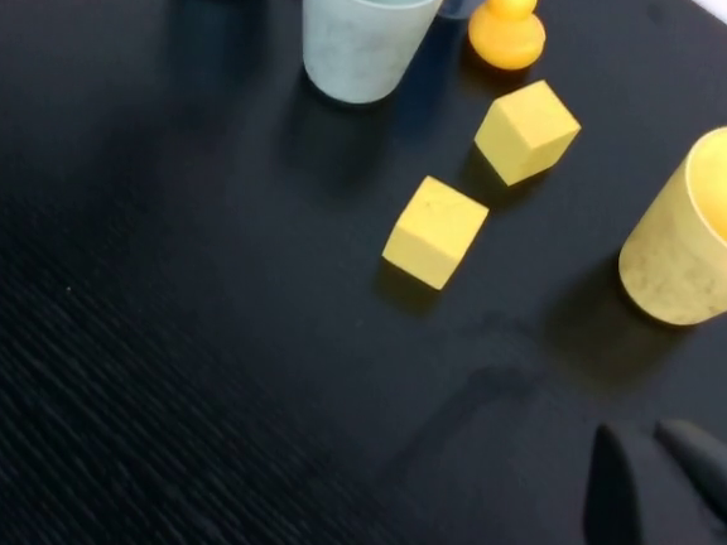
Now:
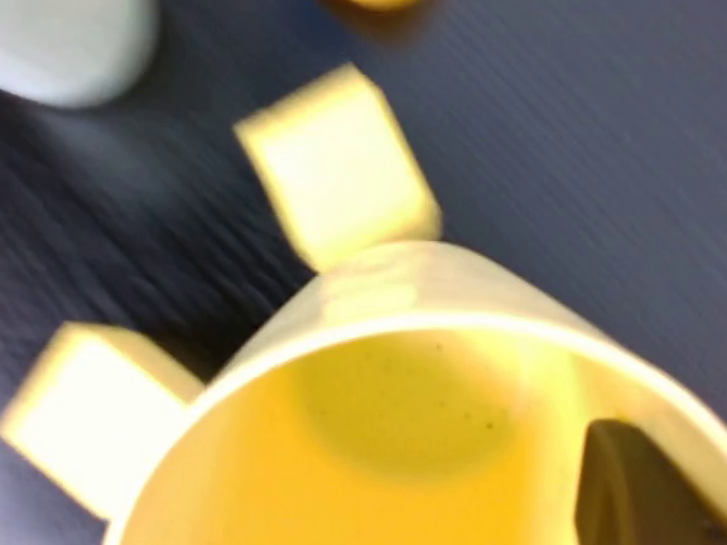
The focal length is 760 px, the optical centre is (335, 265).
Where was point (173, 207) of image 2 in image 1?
[405, 131]
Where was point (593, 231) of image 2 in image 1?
[621, 144]
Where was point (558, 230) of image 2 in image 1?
[605, 143]
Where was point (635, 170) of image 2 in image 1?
[633, 117]
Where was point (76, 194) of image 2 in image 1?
[349, 124]
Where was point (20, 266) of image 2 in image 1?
[323, 160]
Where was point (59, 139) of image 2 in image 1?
[334, 97]
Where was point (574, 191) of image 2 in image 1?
[608, 126]
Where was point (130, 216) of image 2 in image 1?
[382, 135]
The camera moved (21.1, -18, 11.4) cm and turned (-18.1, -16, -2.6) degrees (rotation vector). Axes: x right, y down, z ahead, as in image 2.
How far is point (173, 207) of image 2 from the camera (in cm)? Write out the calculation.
In image 1: (405, 131)
Lens distortion: small
Without the rotation = (405, 131) rotated by (18.1, 16, 2.6) degrees = (669, -154)
Parallax in x = 669 − 173 = 496 px
Pixels from centre = 669 − 335 = 334 px
Depth = (focal length × move right − pixels from centre × move ahead) / parallax = (760 × 21.1 − 334 × 11.4) / 496 = (16036 − 3807.6) / 496 = 12228.4 / 496 = 24.7 cm
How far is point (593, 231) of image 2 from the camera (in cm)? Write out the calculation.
In image 1: (621, 144)
Lens distortion: small
Without the rotation = (621, 144) rotated by (18.1, 16, 2.6) degrees = (972, -152)
Parallax in y = -152 − 231 = -383 px
Pixels from centre = -152 − 265 = -417 px
Depth = (focal length × move down − pixels from centre × move ahead) / parallax = (760 × (-18) − (-417) × 11.4) / (-383) = (-13680 − (-4753.8)) / (-383) = -8926.2 / (-383) = 23.3 cm
